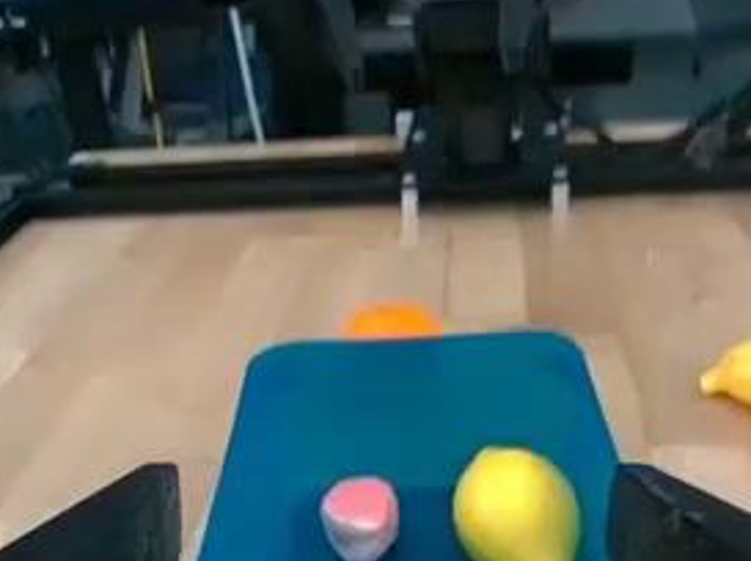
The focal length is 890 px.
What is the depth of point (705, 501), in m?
0.092
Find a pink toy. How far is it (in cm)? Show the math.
Position in the image: (361, 499)
Edges: (344, 480), (382, 556)
Apparent span = sqrt((382 - 344)^2 + (556 - 480)^2) = 85 px
True span ≈ 3.1 cm
Distance = focal length * true span / apparent span = 890 * 3.1 / 85 = 32.5 cm
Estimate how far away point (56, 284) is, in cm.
60.5
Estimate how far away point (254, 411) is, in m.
0.339
